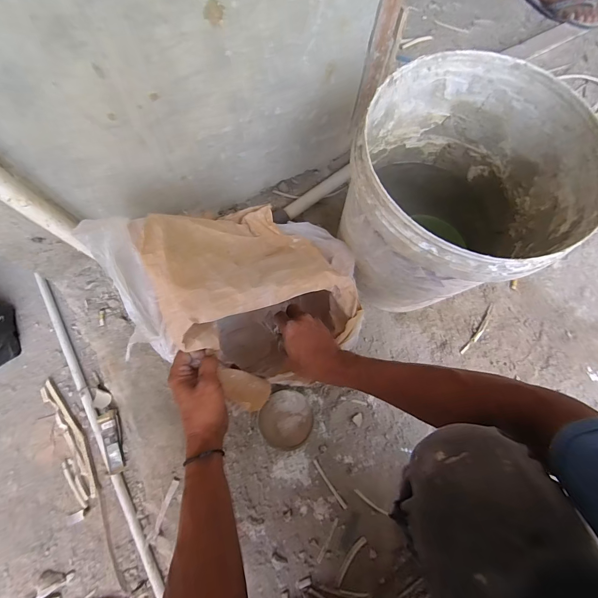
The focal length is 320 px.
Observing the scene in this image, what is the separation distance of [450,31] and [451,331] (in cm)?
88.1

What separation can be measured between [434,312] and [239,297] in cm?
48.6

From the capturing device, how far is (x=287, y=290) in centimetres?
46.5

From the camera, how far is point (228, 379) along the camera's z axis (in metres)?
0.497

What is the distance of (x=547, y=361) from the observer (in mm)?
717

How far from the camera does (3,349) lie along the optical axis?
652 mm

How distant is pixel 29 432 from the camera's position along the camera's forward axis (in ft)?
2.160

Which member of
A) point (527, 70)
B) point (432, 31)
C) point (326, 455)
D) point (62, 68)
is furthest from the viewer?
point (432, 31)

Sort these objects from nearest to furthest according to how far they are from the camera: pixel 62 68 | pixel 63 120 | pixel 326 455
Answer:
pixel 62 68 → pixel 63 120 → pixel 326 455

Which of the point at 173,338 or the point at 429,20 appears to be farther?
the point at 429,20

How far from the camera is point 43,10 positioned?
0.295m

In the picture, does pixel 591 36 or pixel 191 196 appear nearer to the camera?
pixel 191 196

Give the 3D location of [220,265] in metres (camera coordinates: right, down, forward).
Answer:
(-0.118, -0.052, 0.477)

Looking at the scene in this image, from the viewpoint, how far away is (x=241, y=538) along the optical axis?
599 millimetres

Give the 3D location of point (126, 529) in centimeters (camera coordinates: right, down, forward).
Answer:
(-33.1, 43.7, 63.3)

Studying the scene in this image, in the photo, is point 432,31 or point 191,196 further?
point 432,31

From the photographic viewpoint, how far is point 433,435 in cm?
33.7

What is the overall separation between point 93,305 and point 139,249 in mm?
334

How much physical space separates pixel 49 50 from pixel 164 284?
27.8cm

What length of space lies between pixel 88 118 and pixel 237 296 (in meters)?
0.304

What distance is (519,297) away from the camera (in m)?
0.751

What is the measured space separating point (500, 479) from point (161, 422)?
0.567 m

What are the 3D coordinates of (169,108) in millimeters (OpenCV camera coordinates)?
(-190, -280, 454)
